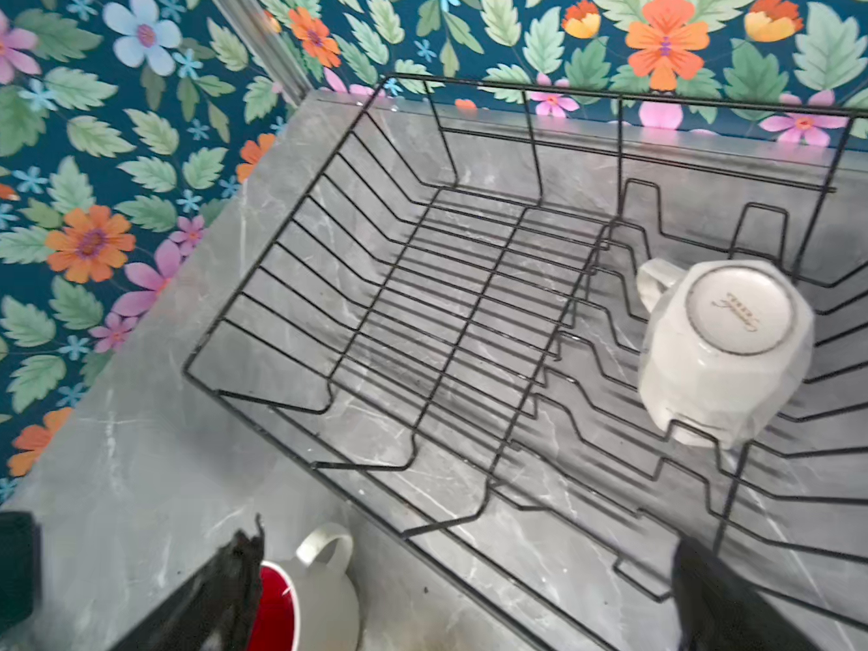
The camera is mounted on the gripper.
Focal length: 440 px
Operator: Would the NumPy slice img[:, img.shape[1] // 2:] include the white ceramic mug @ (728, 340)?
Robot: yes
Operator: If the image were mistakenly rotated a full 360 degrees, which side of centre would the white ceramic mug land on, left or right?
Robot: right
